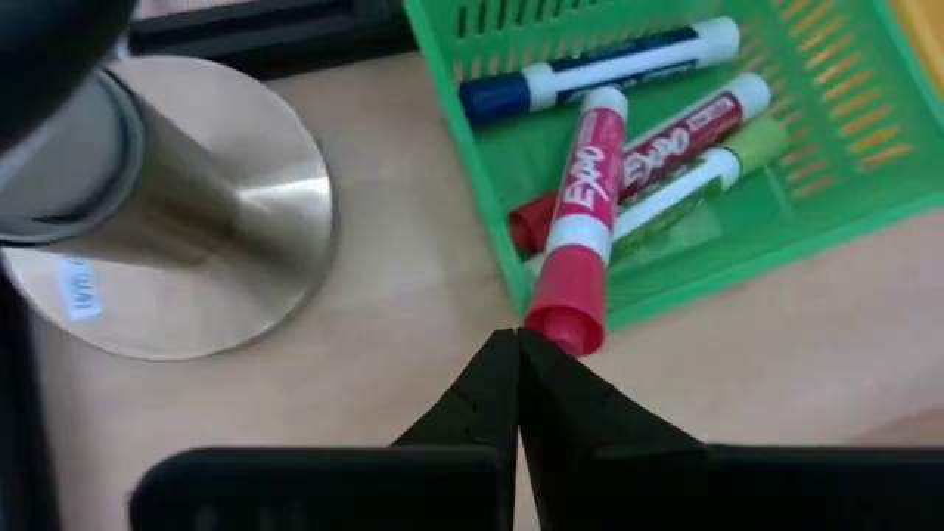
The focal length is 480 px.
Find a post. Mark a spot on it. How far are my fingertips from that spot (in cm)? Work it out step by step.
Where the fingertips would meet: at (519, 353), depth: about 11.0 cm
Post: at (176, 207), depth: about 11.8 cm
Forward = object depth - fingertip depth = 11.8 - 11.0 = 0.8 cm
Right of the fingertips: about -8.4 cm
Down from the fingertips: about -3.5 cm
Total distance = sqrt(forward^2 + right^2 + down^2) = sqrt(0.8^2 + (-8.4)^2 + (-3.5)^2) = 9.1 cm
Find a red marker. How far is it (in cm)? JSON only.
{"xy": [580, 221], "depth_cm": 13.5}
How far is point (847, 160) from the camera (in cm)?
17.3
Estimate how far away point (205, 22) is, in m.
0.166
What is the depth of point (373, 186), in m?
0.181
